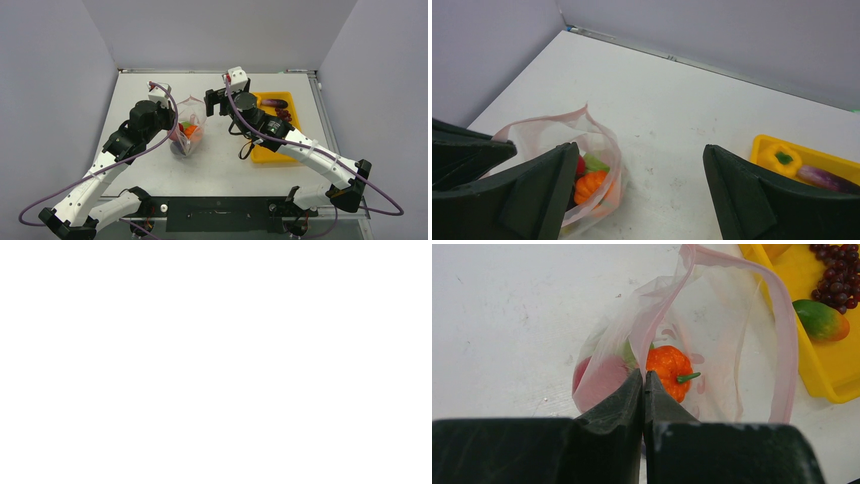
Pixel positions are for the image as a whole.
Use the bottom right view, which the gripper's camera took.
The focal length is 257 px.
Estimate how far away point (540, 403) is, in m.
0.396
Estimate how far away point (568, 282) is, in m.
0.457
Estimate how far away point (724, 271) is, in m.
0.505
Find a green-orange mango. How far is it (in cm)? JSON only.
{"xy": [821, 319], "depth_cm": 44.2}
